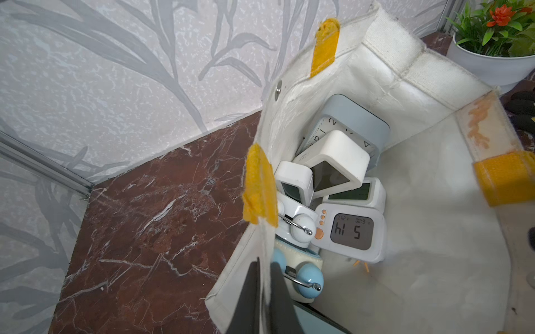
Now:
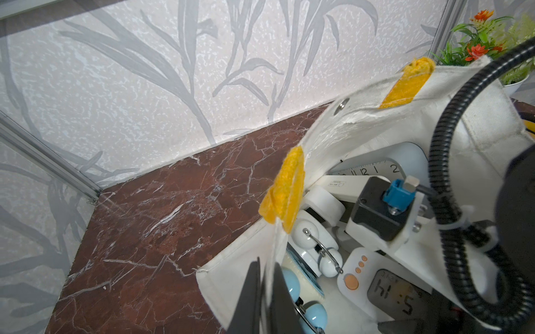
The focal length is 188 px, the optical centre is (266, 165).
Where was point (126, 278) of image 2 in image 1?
[122, 278]
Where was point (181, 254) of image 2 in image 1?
[176, 253]
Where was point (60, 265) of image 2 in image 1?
[59, 264]
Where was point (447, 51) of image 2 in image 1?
[466, 15]
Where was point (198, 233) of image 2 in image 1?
[192, 231]
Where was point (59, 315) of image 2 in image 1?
[60, 316]
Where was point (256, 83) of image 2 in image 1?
[246, 62]
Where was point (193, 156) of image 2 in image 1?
[184, 146]
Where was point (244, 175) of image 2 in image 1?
[237, 166]
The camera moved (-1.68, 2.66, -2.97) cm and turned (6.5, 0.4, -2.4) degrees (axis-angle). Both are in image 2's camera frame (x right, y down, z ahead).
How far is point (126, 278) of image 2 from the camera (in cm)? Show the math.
Same point in image 1: (122, 278)
Lens distortion: small, but non-square pixels can throw off triangulation
Depth ≈ 36.7 cm
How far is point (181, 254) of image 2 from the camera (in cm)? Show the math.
Same point in image 1: (176, 253)
Lens distortion: small, but non-square pixels can throw off triangulation
Depth ≈ 37.5 cm
